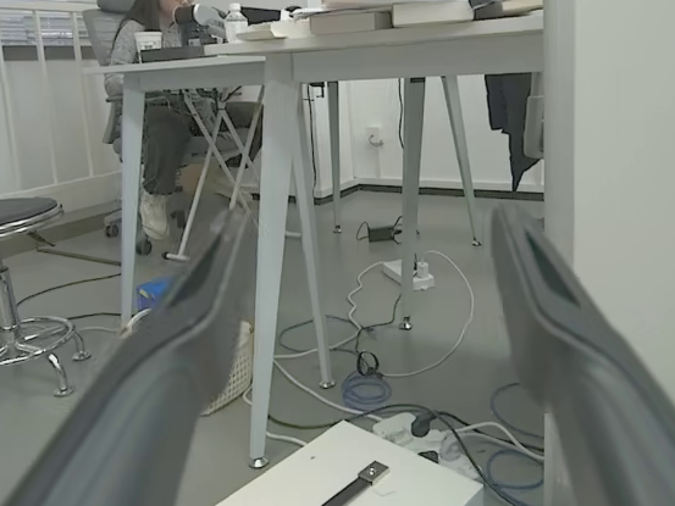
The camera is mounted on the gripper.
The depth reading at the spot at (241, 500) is 0.81 m.
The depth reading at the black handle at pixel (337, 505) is 0.78 m.
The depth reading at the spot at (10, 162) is 2.64 m.
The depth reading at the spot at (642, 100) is 0.53 m.
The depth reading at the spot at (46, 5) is 2.54 m.
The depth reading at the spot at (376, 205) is 3.11 m.
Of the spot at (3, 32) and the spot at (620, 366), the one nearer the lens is the spot at (620, 366).
